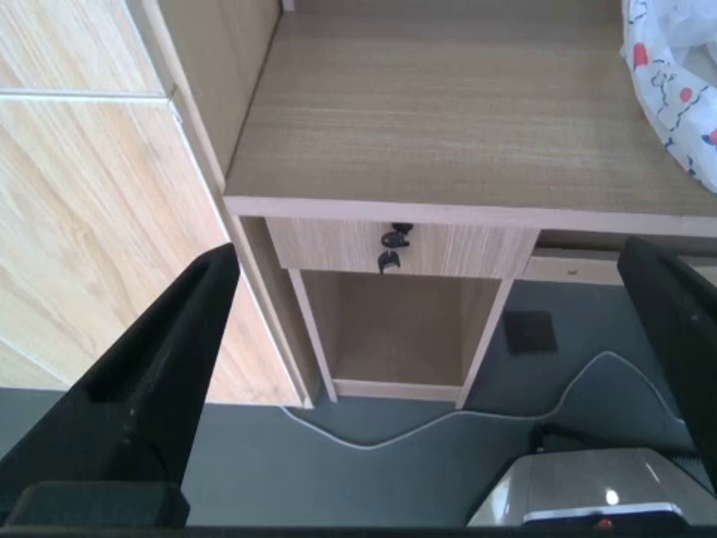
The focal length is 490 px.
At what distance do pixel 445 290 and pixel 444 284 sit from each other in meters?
0.015

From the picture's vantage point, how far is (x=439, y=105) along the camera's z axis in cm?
53.5

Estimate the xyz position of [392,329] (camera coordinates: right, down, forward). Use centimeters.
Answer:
(7.3, 13.0, 103.5)

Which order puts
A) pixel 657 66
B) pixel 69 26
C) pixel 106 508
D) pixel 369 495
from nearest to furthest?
1. pixel 106 508
2. pixel 69 26
3. pixel 657 66
4. pixel 369 495

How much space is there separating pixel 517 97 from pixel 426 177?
163mm

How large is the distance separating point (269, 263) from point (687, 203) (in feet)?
1.528

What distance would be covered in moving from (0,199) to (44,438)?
538 mm

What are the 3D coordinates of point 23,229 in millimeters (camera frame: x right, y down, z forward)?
(-365, -43, 549)

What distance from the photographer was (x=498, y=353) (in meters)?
1.122

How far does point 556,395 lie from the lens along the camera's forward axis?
3.471ft

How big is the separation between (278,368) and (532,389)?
1.913ft

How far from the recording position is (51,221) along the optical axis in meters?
0.532

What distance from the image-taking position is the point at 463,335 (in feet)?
3.189

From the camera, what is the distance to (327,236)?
0.530 m

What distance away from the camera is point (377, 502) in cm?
96.6

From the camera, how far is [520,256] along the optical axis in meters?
0.539

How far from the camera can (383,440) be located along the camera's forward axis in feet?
3.392

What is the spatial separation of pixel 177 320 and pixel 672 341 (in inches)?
4.21

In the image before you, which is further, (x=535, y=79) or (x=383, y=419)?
(x=383, y=419)

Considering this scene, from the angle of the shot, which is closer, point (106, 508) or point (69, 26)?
point (106, 508)

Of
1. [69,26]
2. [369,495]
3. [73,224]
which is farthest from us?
[369,495]

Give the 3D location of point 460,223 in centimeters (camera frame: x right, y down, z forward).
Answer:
(10.0, -4.3, 47.2)

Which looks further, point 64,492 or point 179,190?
point 179,190
